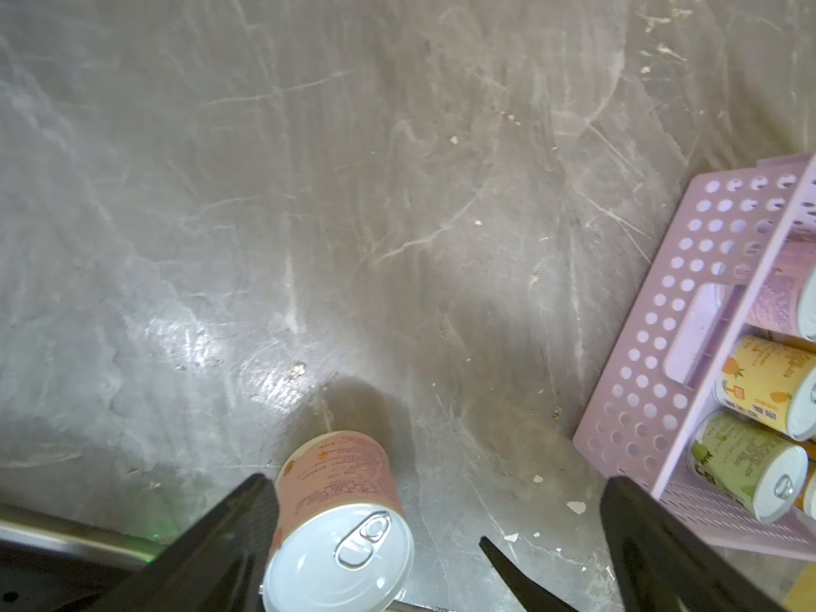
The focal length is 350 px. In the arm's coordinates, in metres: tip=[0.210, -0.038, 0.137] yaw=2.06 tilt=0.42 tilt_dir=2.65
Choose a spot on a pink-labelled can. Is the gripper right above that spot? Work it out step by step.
Pink-labelled can: at (806, 294)
Going straight down, the gripper lands at: (358, 334)
Gap right in the picture: about 0.342 m
Gap up in the picture: about 0.010 m
Picture right, in the arm's axes = (cos(yaw), sin(yaw)) = (cos(2.06), sin(2.06)) = (-0.470, 0.883)
Picture up, in the arm's axes = (-sin(yaw), cos(yaw)) = (-0.883, -0.470)
Move = gap right * picture right + gap up * picture up = 0.342 * (-0.470, 0.883) + 0.010 * (-0.883, -0.470) = (-0.170, 0.297) m
New position = tip + move = (0.210, -0.038) + (-0.170, 0.297) = (0.040, 0.259) m
Length of the move = sqrt((-0.170)^2 + 0.297^2) = 0.342 m
Lined up (within 0.02 m)? 0.342 >= 0.02, so no
